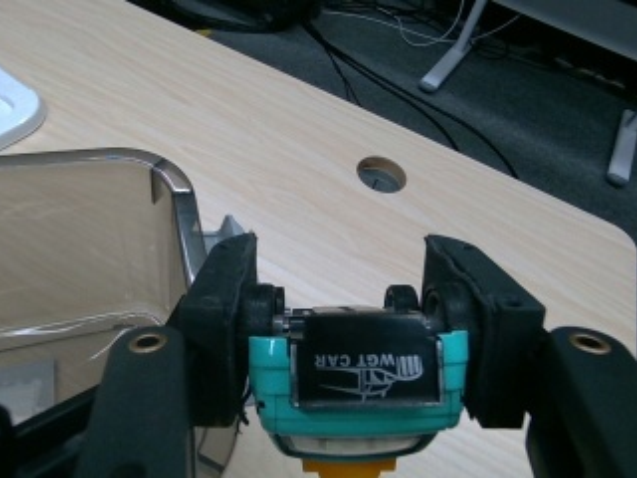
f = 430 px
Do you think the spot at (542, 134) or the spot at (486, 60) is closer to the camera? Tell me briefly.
The spot at (542, 134) is in front.
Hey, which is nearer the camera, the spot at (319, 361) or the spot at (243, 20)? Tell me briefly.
Looks like the spot at (319, 361).
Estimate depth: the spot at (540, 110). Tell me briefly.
Depth: 1.81 m.
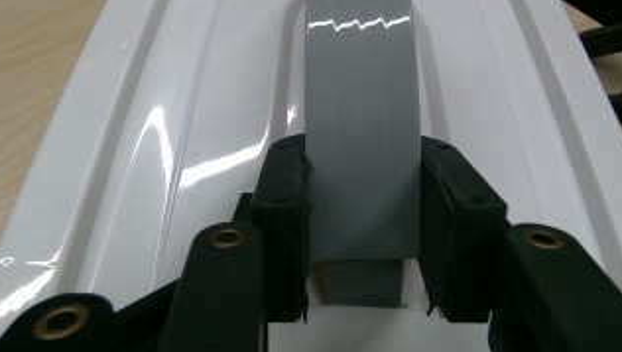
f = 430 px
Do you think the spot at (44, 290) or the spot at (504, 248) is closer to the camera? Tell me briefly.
The spot at (504, 248) is in front.
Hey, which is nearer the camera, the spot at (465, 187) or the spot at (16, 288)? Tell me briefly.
Looks like the spot at (465, 187).
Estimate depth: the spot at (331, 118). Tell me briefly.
Depth: 0.10 m.
